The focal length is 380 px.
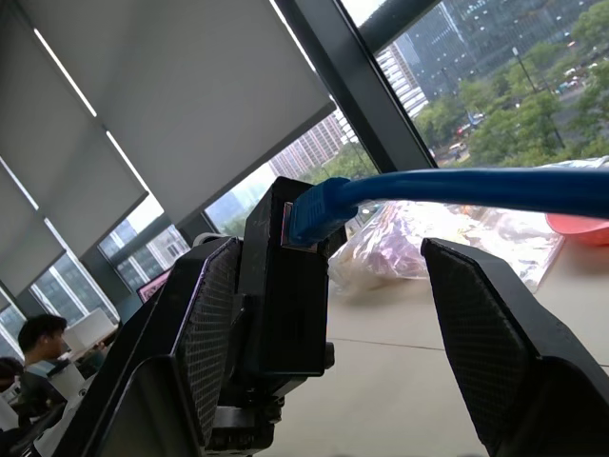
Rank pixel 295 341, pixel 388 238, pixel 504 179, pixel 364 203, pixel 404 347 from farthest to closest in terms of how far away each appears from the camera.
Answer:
pixel 388 238 → pixel 404 347 → pixel 295 341 → pixel 364 203 → pixel 504 179

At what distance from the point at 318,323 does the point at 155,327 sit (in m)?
0.071

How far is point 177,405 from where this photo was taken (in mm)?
62

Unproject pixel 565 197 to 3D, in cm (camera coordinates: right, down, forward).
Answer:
(3.8, -0.4, 5.4)

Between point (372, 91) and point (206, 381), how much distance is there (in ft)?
3.263

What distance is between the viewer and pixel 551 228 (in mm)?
427

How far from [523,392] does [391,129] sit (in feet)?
3.248

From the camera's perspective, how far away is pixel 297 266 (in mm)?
123

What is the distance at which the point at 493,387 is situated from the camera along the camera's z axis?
0.225 ft

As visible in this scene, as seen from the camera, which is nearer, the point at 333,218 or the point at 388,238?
the point at 333,218

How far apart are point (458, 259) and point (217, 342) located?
0.183ft

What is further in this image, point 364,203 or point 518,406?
point 364,203

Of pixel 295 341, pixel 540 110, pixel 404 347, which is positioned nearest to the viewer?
pixel 295 341

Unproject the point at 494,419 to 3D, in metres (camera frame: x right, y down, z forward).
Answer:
(0.036, 0.035, 0.069)

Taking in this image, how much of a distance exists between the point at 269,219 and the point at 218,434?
0.084 meters

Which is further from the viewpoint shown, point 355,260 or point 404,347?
point 355,260

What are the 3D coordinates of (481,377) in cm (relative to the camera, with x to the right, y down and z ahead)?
(3.5, 2.9, 7.3)

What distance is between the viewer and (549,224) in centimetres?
43.5

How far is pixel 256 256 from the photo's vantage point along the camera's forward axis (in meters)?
0.130

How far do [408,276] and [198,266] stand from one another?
0.473 metres

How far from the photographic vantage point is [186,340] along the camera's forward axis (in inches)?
2.50

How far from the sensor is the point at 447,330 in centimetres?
8.9

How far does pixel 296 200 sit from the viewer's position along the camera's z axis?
0.392 feet
